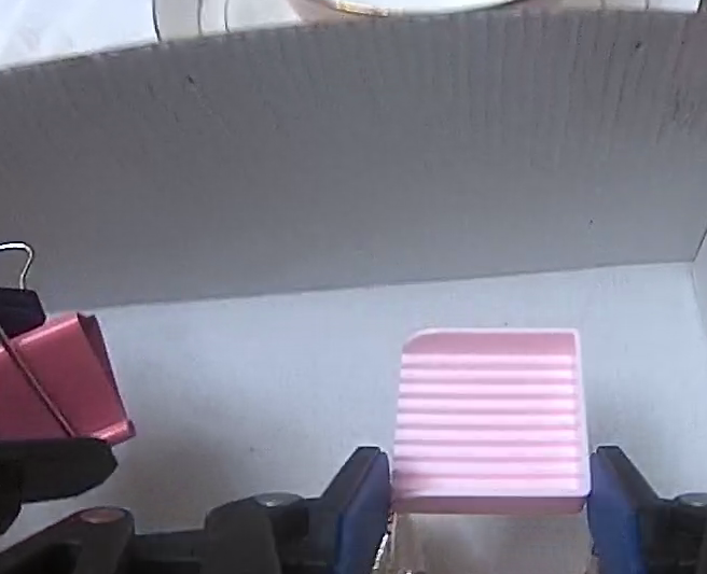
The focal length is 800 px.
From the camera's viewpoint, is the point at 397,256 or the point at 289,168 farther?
the point at 397,256

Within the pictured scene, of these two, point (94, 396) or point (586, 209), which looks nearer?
point (94, 396)

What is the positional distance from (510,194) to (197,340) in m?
0.111

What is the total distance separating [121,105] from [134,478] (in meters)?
0.113

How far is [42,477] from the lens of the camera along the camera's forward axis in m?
0.152

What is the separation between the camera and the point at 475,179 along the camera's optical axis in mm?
216

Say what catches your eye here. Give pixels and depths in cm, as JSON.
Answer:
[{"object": "pink ribbed plastic tray", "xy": [488, 409], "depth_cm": 15.8}]

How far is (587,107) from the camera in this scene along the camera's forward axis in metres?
0.192

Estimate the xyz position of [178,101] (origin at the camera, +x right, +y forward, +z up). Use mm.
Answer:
(-44, 191, 45)

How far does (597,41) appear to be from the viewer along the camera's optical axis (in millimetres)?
174

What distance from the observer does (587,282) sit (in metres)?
0.252

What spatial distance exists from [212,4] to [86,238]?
10.6cm

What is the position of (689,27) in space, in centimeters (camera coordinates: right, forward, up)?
(7.6, 16.7, 6.1)

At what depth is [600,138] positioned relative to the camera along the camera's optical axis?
20.1 centimetres

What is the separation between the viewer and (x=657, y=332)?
0.788ft

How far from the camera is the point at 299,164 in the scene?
0.211 m

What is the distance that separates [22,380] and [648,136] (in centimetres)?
16.6

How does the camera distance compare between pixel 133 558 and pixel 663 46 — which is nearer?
pixel 133 558
